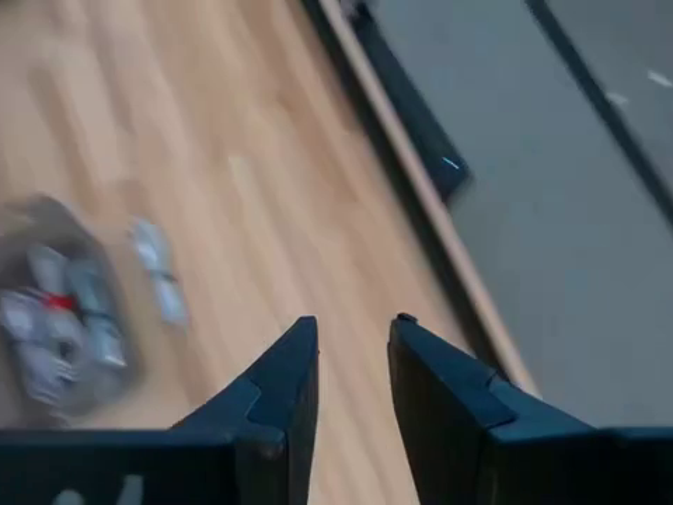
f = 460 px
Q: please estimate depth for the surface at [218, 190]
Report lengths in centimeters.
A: 49.7
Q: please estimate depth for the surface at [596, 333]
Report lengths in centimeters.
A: 145.2
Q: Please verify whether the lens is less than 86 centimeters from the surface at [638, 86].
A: no
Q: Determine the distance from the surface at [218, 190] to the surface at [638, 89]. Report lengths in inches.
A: 72.9
